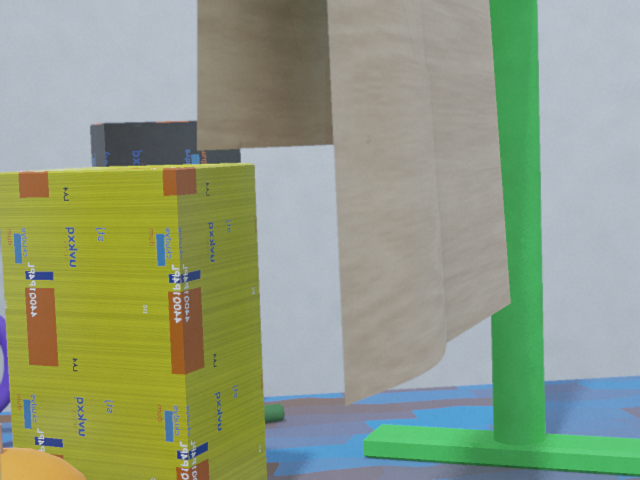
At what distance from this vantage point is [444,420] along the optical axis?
26.63 inches

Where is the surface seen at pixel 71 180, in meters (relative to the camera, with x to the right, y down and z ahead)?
(-0.101, -0.024, 0.462)

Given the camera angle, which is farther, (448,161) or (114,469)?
(114,469)

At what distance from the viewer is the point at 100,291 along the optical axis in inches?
18.13

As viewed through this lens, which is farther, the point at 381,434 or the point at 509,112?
the point at 381,434

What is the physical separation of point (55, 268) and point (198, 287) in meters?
0.062

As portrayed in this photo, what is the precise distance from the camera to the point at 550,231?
113.77 inches

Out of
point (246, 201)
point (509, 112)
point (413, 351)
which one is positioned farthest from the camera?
point (509, 112)

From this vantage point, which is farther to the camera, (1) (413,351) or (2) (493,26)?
(2) (493,26)

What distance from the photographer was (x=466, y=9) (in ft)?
1.306

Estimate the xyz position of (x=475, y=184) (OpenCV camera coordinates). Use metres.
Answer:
(0.054, -0.019, 0.397)

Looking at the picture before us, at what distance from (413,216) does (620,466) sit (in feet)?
0.954

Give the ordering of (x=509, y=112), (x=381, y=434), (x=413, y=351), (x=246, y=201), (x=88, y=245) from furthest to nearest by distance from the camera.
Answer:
(x=381, y=434) > (x=509, y=112) > (x=246, y=201) > (x=88, y=245) > (x=413, y=351)

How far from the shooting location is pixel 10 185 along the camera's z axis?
1.558ft

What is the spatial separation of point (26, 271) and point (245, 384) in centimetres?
10.5

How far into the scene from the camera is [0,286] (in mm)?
3235

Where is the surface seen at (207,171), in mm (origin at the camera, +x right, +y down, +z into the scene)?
(-46, -28, 462)

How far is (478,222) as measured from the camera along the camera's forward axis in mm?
399

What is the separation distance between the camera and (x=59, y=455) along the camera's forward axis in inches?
18.79

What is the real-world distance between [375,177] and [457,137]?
0.089m

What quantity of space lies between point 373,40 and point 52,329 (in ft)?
0.766

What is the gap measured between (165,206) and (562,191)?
252.5 centimetres

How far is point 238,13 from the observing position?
0.302 m
